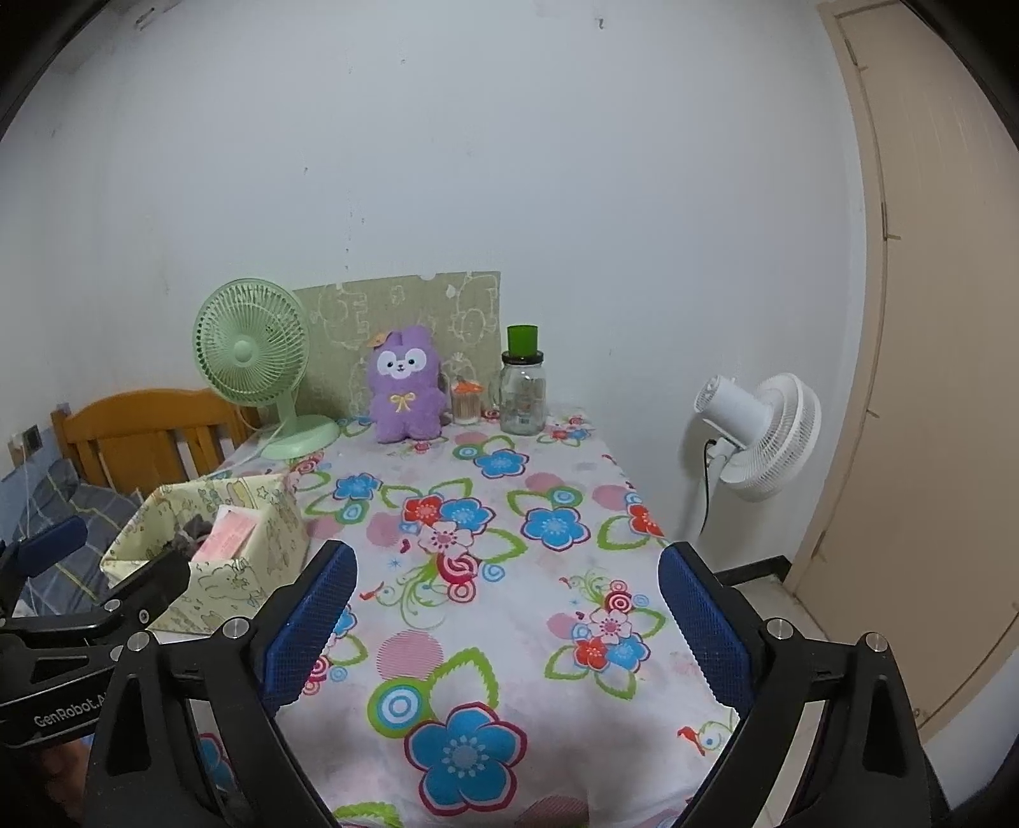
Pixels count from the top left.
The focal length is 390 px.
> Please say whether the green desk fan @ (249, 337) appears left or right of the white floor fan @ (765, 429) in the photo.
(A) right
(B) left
(B) left
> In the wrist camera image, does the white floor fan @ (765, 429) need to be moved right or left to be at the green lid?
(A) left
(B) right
(A) left
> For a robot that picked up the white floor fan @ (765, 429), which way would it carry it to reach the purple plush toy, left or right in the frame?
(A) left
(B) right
(A) left
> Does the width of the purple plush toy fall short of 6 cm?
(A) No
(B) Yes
(A) No
